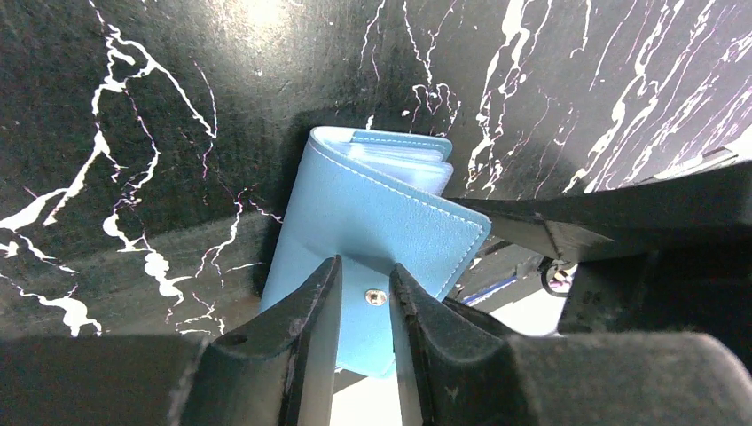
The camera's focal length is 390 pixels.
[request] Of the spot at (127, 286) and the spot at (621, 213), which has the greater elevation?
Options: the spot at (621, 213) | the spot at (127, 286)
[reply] the spot at (621, 213)
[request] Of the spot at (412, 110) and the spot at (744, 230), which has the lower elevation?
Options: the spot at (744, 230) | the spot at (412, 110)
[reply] the spot at (412, 110)
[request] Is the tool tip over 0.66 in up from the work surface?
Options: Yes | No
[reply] Yes
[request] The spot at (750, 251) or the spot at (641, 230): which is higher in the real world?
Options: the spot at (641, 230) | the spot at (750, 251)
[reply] the spot at (750, 251)
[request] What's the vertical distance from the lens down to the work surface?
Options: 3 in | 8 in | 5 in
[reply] 5 in
